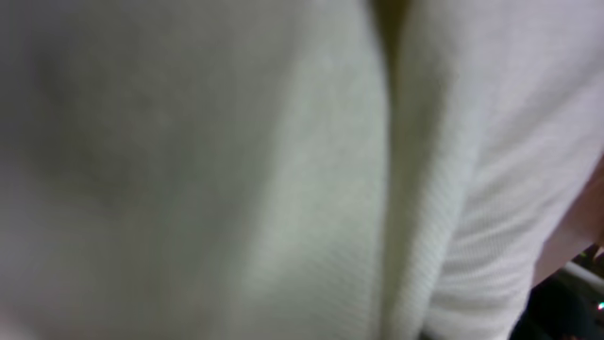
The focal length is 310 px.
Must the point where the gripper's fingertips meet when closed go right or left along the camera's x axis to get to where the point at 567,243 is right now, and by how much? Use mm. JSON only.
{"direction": "right", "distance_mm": 295}

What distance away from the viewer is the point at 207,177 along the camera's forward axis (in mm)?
78

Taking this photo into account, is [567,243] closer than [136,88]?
No

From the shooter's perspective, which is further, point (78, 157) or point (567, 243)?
point (567, 243)

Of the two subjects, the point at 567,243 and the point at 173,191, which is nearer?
the point at 173,191

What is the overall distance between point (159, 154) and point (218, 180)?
16 millimetres

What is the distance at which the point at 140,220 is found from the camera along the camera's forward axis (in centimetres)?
7.3

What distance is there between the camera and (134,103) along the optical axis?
0.07m

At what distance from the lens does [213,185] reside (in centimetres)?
7.9

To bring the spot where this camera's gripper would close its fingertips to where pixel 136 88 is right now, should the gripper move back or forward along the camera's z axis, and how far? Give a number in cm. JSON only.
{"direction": "back", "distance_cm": 2.8}

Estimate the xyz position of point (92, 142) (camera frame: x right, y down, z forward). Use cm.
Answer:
(-4.5, -0.6, 6.6)

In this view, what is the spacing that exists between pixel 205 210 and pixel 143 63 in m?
0.04

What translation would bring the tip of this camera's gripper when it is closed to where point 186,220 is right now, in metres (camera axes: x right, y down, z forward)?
(-0.029, -0.022, -0.017)

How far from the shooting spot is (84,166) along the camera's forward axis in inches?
2.64

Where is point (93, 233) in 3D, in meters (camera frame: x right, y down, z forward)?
(-0.047, 0.015, 0.070)

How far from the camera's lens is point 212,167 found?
78 millimetres

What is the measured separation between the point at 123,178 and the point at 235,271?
1.47 inches

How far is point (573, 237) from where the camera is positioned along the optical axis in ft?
1.09

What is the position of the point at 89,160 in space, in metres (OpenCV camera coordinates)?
(-0.046, -0.002, 0.067)

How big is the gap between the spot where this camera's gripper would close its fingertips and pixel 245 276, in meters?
0.02

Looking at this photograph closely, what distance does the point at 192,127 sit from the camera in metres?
0.07

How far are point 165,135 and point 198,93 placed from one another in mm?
13

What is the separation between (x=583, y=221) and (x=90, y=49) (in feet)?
1.45

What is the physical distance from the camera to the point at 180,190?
0.250 ft
